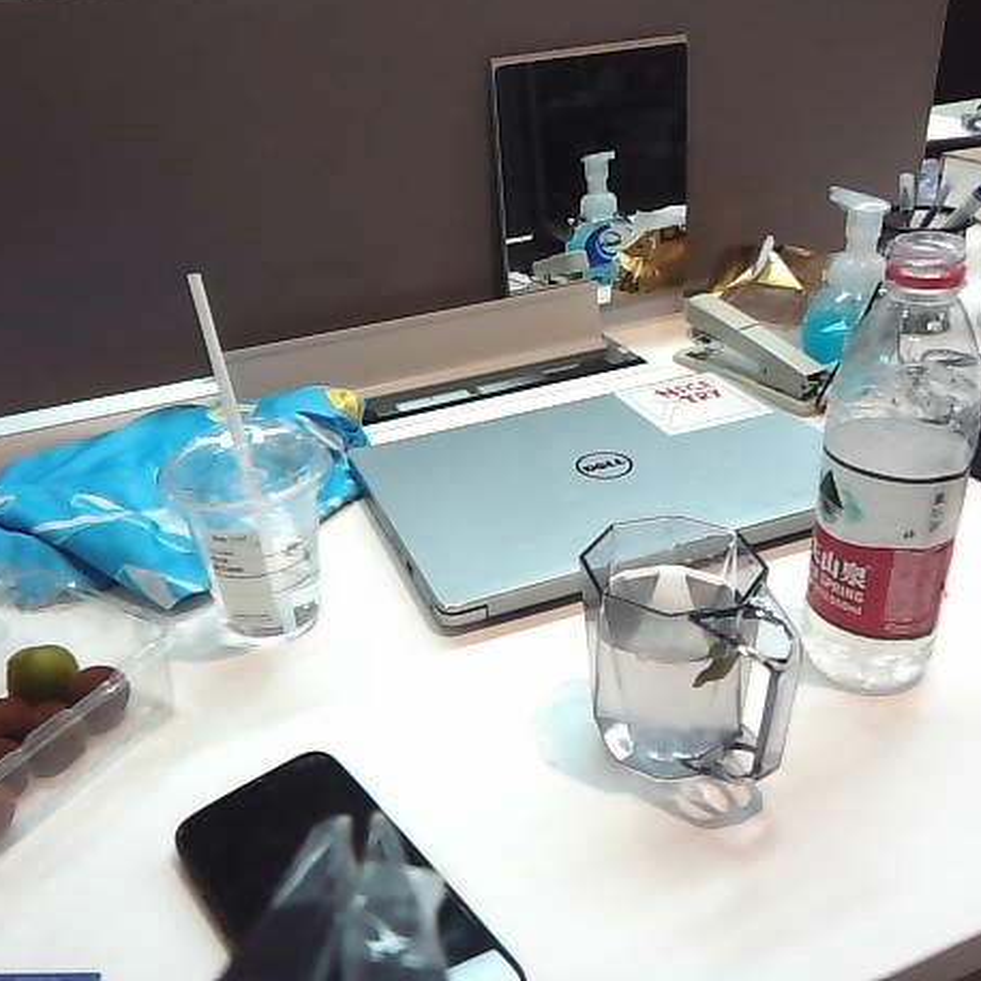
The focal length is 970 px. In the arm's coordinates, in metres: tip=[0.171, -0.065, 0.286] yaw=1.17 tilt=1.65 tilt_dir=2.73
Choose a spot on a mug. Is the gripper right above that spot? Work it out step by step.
Mug: pixel (680, 647)
Where the gripper would land: below the image
Offset right in the image: about 0.086 m
Offset up in the image: about 0.274 m
Image right, in the arm's axes = (cos(yaw), sin(yaw)) = (cos(1.17), sin(1.17)) = (0.390, 0.921)
Image up, in the arm's axes = (-sin(yaw), cos(yaw)) = (-0.921, 0.390)
Move = offset right * image right + offset up * image up = 0.086 * (0.390, 0.921) + 0.274 * (-0.921, 0.390) = (-0.219, 0.186) m
Target = tip + move = (0.171, -0.065) + (-0.219, 0.186) = (-0.048, 0.121) m
Distance to move = sqrt((-0.219)^2 + 0.186^2) = 0.287 m
Lined up (within 0.02 m)? 0.287 >= 0.02, so no
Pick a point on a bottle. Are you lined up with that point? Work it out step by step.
Bottle: pixel (896, 489)
Where the gripper would land: below the image
Offset right in the image: about 0.194 m
Offset up in the image: about 0.331 m
Image right, in the arm's axes = (cos(yaw), sin(yaw)) = (cos(1.17), sin(1.17)) = (0.390, 0.921)
Image up, in the arm's axes = (-sin(yaw), cos(yaw)) = (-0.921, 0.390)
Move = offset right * image right + offset up * image up = 0.194 * (0.390, 0.921) + 0.331 * (-0.921, 0.390) = (-0.229, 0.308) m
Target = tip + move = (0.171, -0.065) + (-0.229, 0.308) = (-0.058, 0.243) m
Distance to move = sqrt((-0.229)^2 + 0.308^2) = 0.384 m
Lined up (within 0.02 m)? 0.384 >= 0.02, so no
